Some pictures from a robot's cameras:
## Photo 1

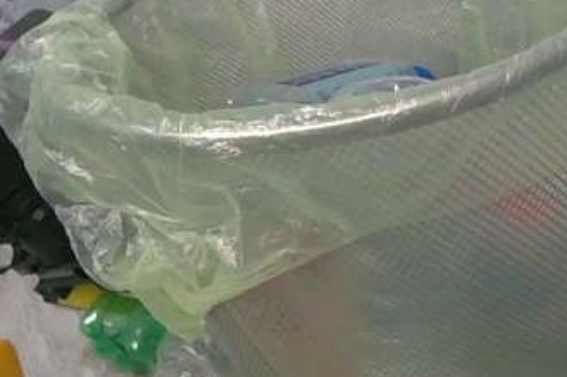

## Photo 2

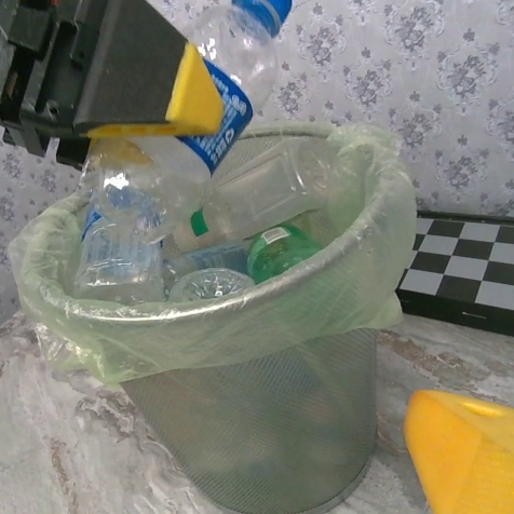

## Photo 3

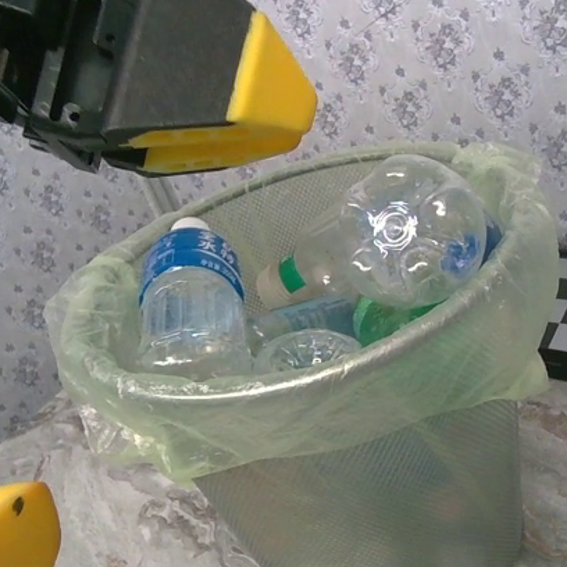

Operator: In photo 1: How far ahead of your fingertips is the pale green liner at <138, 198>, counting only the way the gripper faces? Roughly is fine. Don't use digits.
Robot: thirteen centimetres
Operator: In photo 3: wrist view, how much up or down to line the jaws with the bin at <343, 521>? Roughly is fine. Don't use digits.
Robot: down fifteen centimetres
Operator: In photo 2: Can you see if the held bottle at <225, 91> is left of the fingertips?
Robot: no
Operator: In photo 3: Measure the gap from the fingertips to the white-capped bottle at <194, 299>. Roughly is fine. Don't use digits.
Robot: twenty-one centimetres
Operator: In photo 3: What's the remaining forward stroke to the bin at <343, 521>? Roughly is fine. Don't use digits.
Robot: fourteen centimetres
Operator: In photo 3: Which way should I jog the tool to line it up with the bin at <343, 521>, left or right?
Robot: right
